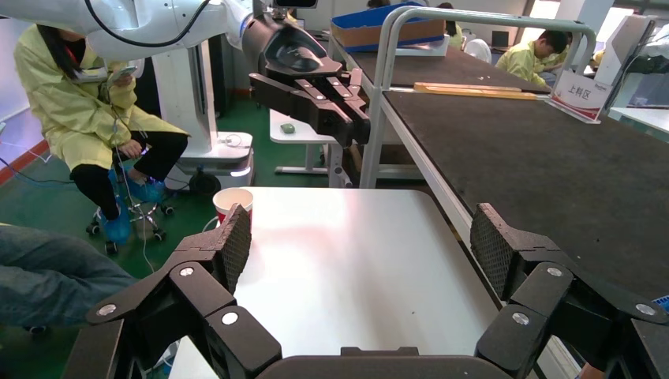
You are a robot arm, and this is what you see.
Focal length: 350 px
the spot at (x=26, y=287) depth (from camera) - 1.20 m
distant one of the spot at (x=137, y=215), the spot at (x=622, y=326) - the spot at (x=137, y=215)
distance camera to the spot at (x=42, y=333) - 1.47 m
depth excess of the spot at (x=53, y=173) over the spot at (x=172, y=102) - 0.45 m
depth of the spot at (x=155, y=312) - 0.09 m
